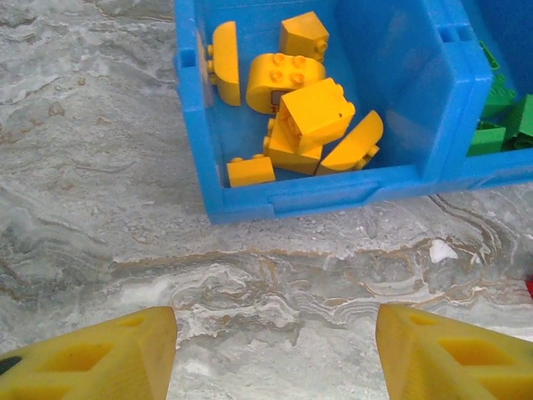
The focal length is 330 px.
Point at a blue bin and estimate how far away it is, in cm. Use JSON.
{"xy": [408, 62], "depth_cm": 20.8}
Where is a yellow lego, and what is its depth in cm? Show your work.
Position in the image: (278, 74)
Opposite edges: (246, 99), (304, 57)
Size in the image = √((304 - 246)² + (99 - 57)²) = 72 px
True size ≈ 5.5 cm
Distance = focal length × true size / size in the image = 330 × 5.5 / 72 = 25.2 cm
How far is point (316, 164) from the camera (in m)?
0.25
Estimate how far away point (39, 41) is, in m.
0.30
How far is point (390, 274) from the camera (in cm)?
24.7
